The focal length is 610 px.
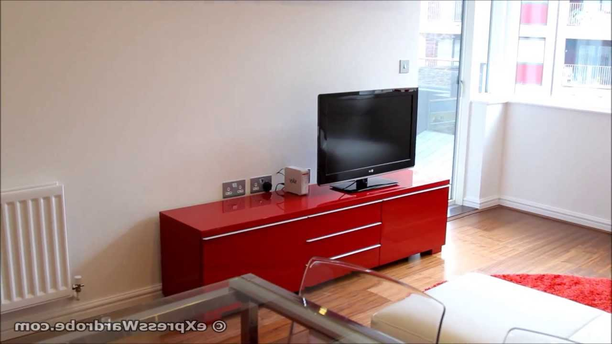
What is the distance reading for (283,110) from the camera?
11.7 ft

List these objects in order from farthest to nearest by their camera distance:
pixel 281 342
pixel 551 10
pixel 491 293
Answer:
pixel 551 10 > pixel 491 293 > pixel 281 342

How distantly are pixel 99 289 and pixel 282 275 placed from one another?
0.91 metres

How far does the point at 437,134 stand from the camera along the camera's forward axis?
495 centimetres

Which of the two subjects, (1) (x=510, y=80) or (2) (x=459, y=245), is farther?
(1) (x=510, y=80)

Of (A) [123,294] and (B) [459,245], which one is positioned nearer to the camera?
(A) [123,294]

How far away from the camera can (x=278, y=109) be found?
3.55m

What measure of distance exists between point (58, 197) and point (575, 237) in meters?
3.52

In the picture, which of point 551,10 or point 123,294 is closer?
point 123,294

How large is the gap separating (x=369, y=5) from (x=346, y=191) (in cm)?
125

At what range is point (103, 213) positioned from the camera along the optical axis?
9.61ft

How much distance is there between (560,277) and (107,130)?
8.83ft

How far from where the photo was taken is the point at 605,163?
4.43 m

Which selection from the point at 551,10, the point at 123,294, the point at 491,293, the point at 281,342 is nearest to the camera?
the point at 281,342

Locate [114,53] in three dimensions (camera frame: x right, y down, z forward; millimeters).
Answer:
(-895, -555, 2830)

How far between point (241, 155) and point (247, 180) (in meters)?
0.16

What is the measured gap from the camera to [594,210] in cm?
459

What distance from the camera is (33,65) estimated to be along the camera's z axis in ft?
8.54

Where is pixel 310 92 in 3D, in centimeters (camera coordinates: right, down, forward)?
(2, -48, 369)

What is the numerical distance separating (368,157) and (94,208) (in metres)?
1.61

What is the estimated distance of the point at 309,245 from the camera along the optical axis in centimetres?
329

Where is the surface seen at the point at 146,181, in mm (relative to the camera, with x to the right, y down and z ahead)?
(-807, 49, 3055)

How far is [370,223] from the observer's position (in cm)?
359
